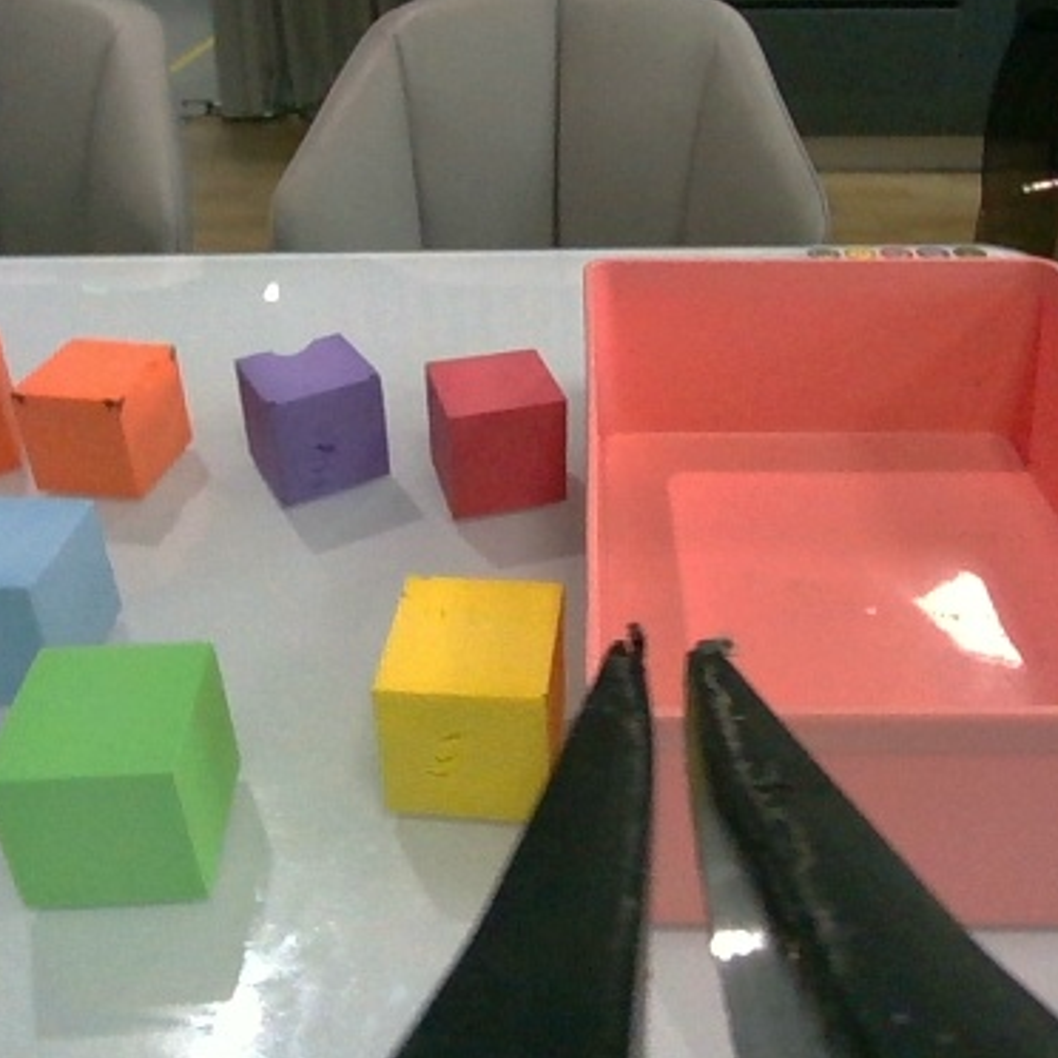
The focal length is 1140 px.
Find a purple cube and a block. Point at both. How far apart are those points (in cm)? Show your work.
Purple cube: at (314, 413), depth: about 56.2 cm
Block: at (106, 783), depth: about 34.9 cm
Difference in the image plane: about 11.7 cm
Depth difference = 56.2 - 34.9 = 21.3 cm
Straight-line distance = sqrt(difference in the image plane^2 + depth difference^2) = sqrt(11.7^2 + 21.3^2) = 24.3 cm
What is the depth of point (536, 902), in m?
0.07
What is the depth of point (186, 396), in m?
0.69
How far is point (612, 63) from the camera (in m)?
1.04
